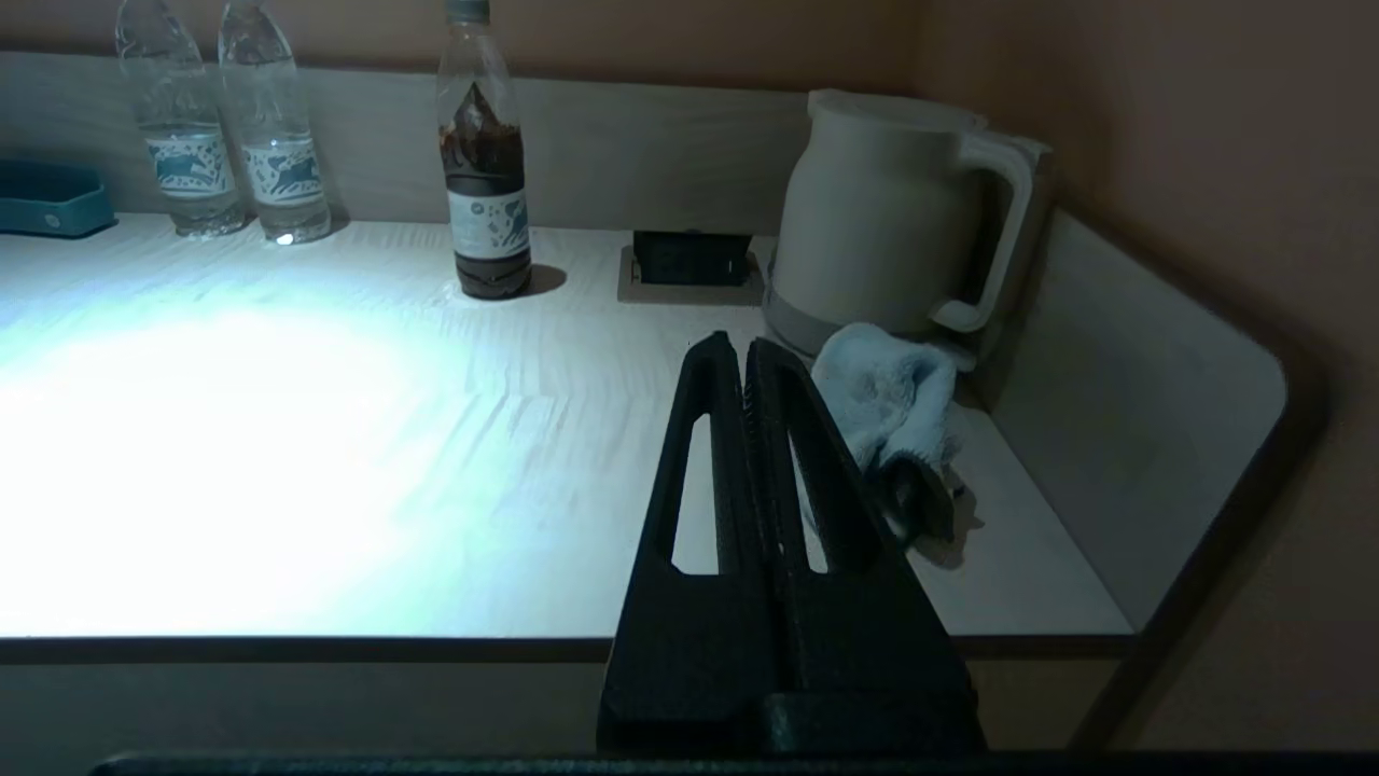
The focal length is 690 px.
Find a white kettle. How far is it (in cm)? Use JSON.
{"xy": [883, 195], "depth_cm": 44.6}
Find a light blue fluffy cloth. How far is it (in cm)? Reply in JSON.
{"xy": [883, 375], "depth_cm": 38.8}
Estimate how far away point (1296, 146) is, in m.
0.28
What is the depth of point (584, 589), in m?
0.35
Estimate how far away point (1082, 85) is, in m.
0.42
